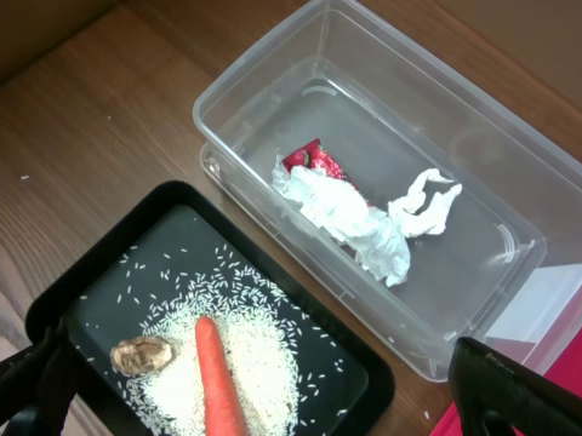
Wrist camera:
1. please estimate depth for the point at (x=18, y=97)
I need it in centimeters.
41.6 centimeters.
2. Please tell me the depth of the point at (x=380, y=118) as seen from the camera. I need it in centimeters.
44.2 centimeters.
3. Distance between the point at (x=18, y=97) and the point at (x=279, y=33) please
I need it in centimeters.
30.5 centimeters.
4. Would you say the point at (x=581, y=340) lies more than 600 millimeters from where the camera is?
No.
